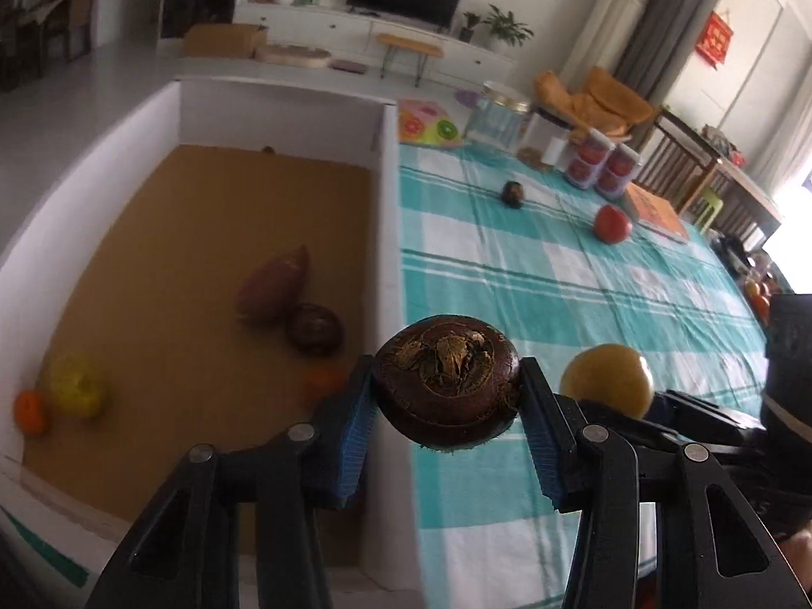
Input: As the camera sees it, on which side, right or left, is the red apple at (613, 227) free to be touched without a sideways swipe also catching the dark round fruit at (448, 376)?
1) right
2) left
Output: 1)
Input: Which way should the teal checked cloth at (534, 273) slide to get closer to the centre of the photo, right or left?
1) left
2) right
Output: 1)
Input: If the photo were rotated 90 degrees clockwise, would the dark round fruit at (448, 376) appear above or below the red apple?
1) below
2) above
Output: 2)
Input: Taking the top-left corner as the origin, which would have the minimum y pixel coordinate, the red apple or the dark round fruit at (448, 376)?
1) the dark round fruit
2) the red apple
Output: 2)
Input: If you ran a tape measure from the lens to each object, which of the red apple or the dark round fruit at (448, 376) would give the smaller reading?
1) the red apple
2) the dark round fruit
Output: 2)
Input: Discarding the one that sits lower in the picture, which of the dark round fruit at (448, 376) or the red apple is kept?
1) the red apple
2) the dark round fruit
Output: 1)
